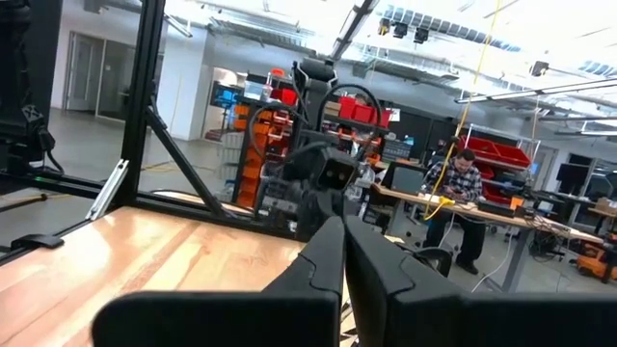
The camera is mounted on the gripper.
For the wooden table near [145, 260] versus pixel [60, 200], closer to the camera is the wooden table near [145, 260].
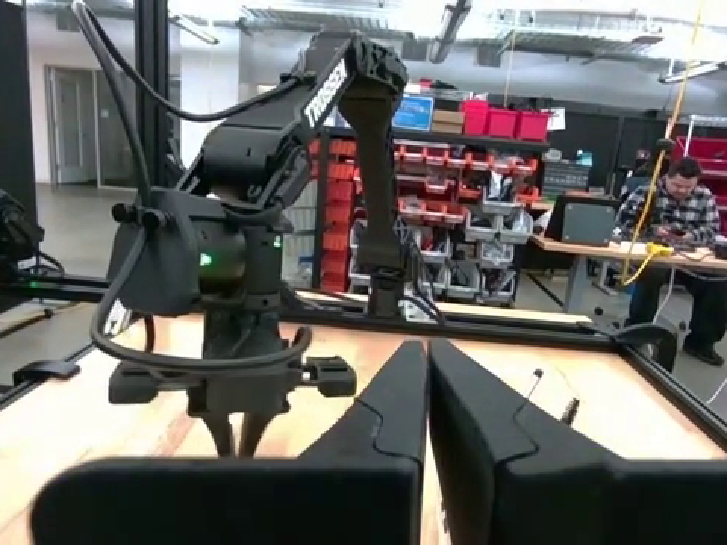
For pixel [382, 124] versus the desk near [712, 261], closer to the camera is pixel [382, 124].
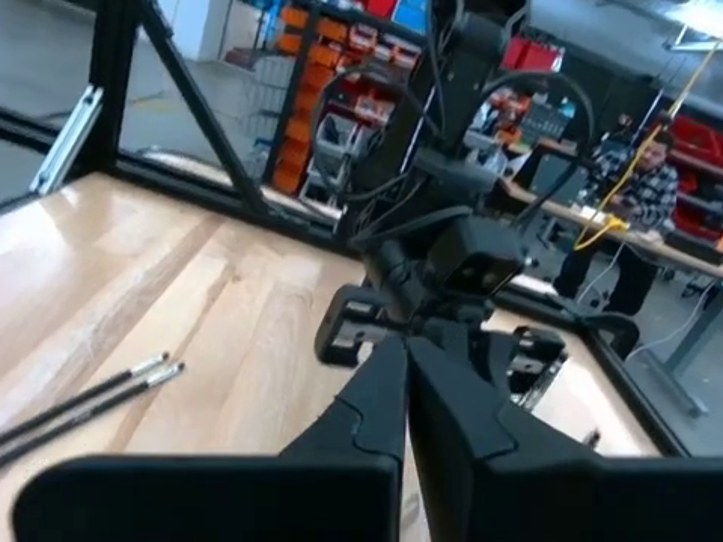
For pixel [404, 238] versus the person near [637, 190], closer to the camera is pixel [404, 238].
